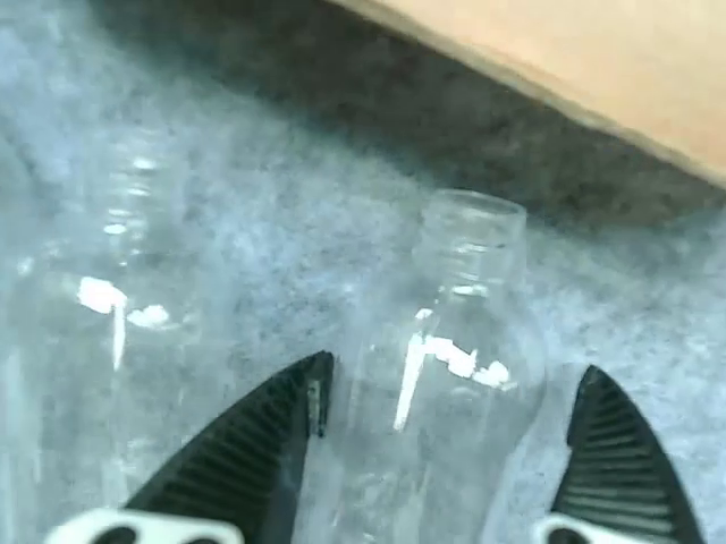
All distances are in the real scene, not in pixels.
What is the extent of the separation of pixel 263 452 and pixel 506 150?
0.249ft

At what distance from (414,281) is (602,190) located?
45mm

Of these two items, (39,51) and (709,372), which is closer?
(39,51)

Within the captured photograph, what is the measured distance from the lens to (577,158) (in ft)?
0.351

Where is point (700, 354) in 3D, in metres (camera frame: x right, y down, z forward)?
(0.077, 0.020, 0.122)

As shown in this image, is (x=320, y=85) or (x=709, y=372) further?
(x=709, y=372)

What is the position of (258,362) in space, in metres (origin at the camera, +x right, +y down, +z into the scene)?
(-0.029, 0.022, 0.126)

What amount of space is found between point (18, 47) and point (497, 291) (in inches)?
4.41

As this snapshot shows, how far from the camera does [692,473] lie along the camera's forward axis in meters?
0.135

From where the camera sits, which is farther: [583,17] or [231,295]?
[231,295]

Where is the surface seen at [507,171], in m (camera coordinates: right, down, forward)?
(0.028, -0.021, 0.108)

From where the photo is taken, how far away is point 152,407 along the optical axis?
0.117 meters

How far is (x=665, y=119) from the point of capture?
10.1cm

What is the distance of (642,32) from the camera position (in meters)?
0.097

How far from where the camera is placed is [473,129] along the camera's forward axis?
10.5 centimetres

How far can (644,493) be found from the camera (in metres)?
0.081

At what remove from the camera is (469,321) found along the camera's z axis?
113 millimetres

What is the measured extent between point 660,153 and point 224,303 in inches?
3.96

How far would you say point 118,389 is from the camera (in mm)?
114

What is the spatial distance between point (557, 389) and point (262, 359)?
7.3cm

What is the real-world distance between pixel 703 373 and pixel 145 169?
0.138 meters
